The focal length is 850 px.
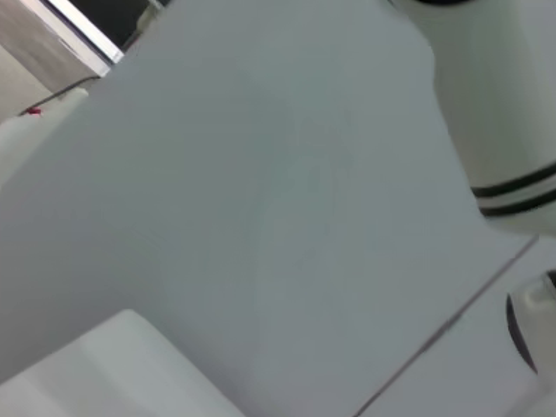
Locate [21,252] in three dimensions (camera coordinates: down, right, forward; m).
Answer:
(0.039, -0.230, 0.768)

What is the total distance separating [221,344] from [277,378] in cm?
5.8

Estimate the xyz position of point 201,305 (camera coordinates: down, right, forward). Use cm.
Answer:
(8.6, -6.8, 75.7)

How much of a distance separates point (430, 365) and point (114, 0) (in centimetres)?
373.9

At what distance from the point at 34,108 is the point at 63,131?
121.7cm

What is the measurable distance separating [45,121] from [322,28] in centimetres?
113.6

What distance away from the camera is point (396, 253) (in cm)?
73.7

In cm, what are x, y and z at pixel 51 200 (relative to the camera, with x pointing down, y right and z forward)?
(-0.8, -20.3, 76.2)

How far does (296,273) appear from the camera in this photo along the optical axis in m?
0.747

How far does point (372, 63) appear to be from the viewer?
727 mm

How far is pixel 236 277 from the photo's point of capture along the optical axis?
0.752 m

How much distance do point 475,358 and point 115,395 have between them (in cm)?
32.4

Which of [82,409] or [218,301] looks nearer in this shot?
[82,409]

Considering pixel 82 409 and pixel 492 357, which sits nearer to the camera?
pixel 82 409

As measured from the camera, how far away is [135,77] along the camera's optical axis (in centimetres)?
74.8

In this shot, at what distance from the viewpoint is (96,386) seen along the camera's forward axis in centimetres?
55.7

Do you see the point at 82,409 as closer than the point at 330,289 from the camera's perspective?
Yes

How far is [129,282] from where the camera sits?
0.760 metres

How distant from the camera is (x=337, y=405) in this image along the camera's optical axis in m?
0.752

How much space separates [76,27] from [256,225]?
12.267 feet

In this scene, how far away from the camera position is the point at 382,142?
731 millimetres
